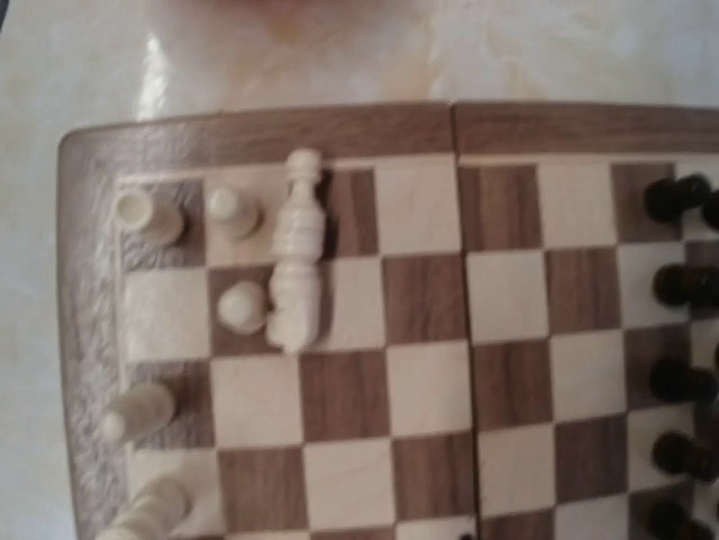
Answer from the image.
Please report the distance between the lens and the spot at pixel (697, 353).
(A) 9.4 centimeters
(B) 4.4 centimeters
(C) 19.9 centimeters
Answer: (C)
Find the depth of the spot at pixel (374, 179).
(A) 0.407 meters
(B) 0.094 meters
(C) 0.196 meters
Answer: (C)
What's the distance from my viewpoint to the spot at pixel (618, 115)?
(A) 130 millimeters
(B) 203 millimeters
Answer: (B)
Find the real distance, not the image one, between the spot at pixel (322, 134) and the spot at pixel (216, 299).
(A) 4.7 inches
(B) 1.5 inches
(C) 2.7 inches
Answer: (C)
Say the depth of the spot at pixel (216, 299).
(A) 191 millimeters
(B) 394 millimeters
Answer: (A)
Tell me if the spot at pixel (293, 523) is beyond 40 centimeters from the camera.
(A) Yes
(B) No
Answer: (B)
